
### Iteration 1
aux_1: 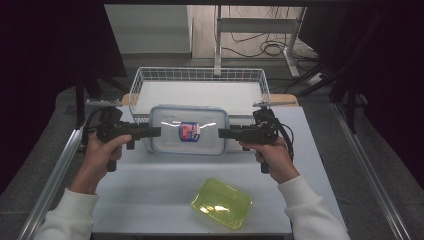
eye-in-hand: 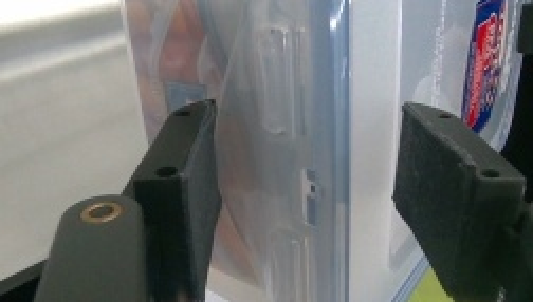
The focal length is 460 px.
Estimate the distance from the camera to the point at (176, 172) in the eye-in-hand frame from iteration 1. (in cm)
8.5 cm


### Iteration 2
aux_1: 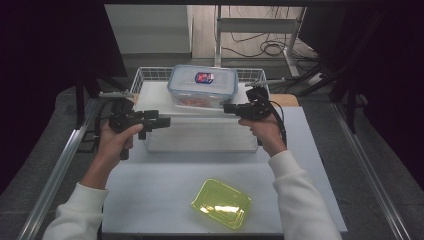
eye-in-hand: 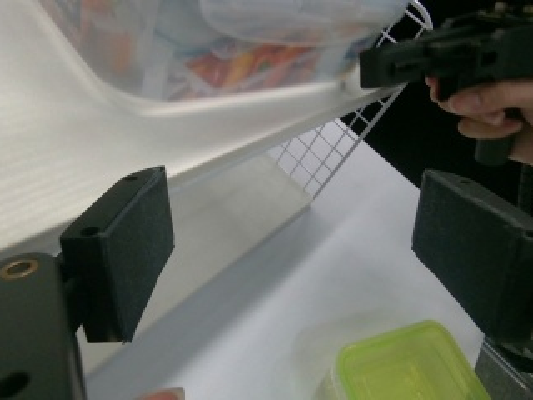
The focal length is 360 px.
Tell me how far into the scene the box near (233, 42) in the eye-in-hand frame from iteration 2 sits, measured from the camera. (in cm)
16.8 cm

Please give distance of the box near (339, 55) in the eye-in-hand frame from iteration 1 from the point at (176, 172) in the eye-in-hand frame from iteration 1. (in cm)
4.3 cm

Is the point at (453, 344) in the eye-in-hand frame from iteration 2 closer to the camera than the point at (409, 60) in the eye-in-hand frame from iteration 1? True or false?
False

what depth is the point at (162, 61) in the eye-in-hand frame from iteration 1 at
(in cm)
15.5 cm

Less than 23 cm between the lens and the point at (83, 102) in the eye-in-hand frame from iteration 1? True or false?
False

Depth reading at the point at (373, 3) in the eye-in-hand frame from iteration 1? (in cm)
10.7 cm

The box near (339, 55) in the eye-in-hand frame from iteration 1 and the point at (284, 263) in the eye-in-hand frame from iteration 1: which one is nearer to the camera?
The box near (339, 55) in the eye-in-hand frame from iteration 1

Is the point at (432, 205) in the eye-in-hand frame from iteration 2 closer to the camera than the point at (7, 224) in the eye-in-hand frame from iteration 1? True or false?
True

